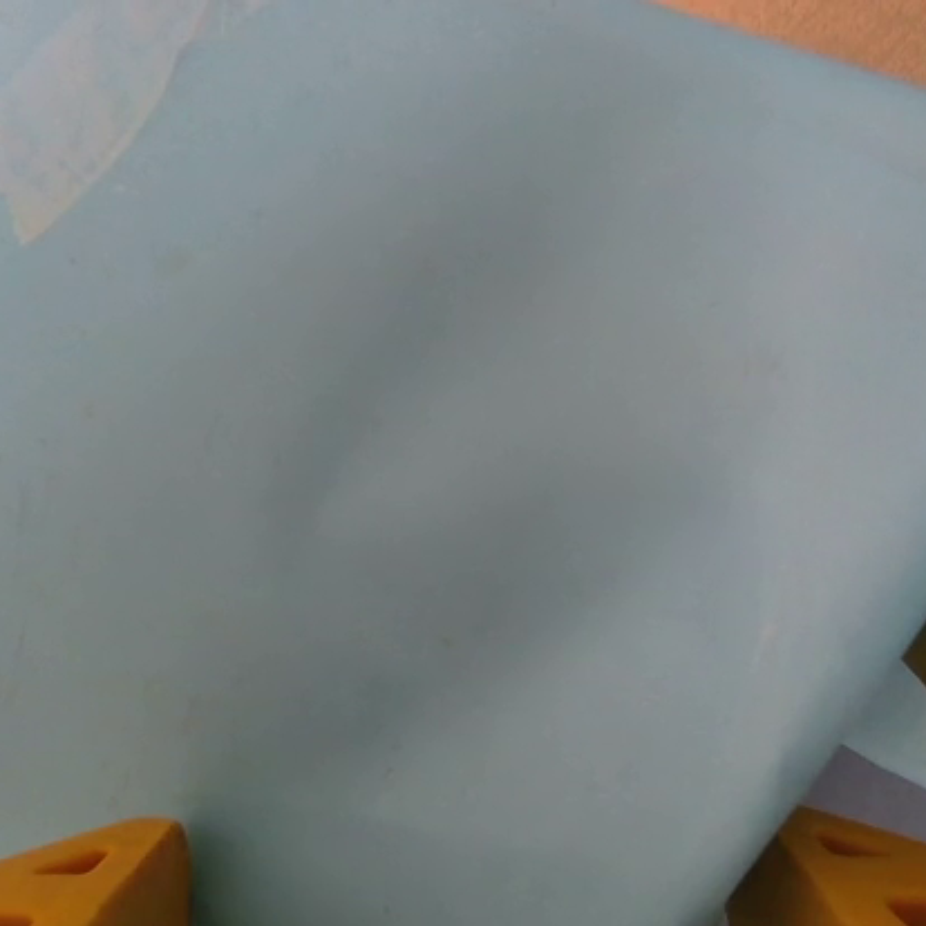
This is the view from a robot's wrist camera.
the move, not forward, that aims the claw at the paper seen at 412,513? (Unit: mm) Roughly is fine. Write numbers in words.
Four millimetres left; thirty-seven millimetres up
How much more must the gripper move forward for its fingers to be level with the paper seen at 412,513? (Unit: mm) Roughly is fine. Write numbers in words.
Six millimetres
